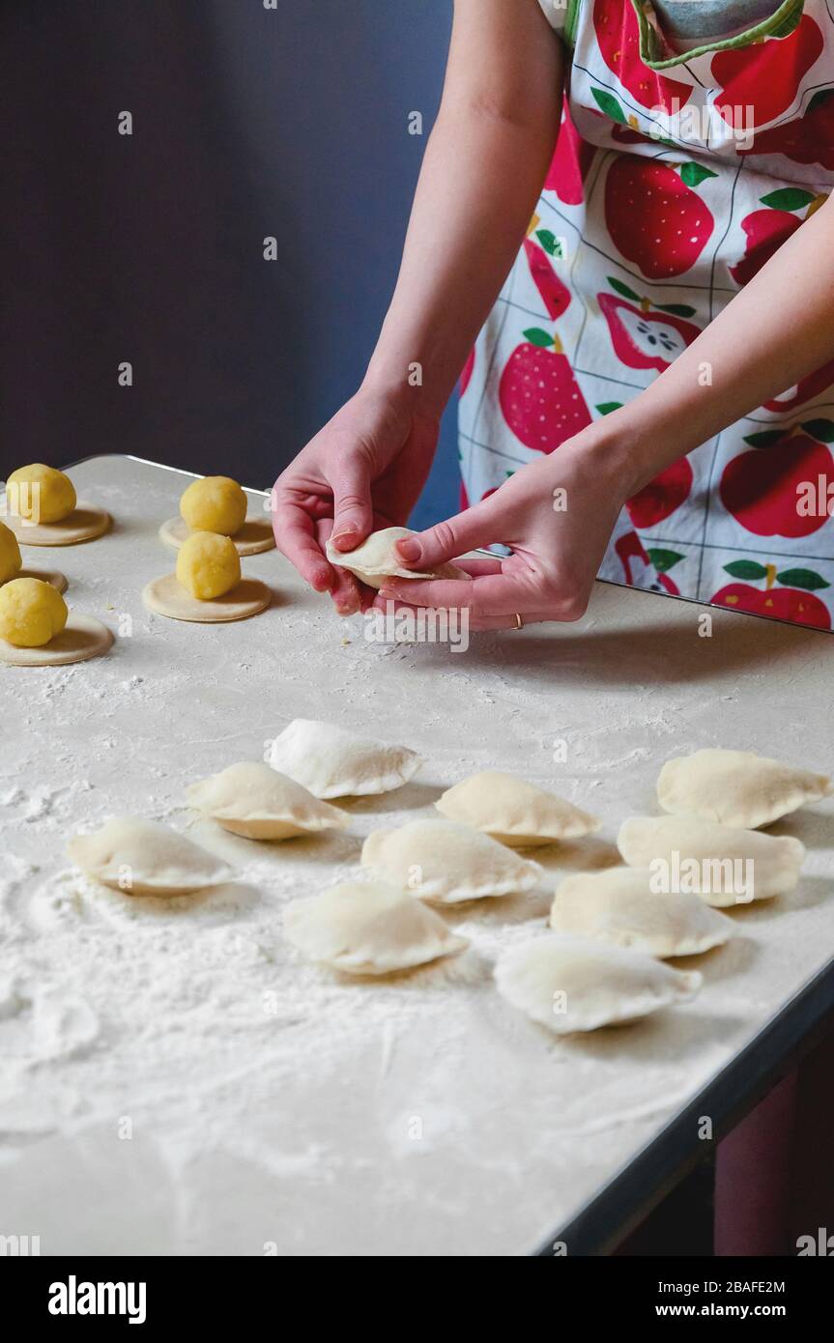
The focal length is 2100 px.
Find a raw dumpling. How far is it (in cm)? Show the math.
Position in the image: (587, 982)
Edges: (496, 977), (697, 990)
Size in pixels = sqrt((697 - 496)^2 + (990 - 977)^2) = 201 px
True size: about 8.2 cm
Depth = focal length * true size / size in pixels = 2100 * 8.2 / 201 = 85.7 cm
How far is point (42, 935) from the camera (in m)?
0.898
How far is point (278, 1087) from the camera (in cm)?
82.6
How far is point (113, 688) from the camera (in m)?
1.094
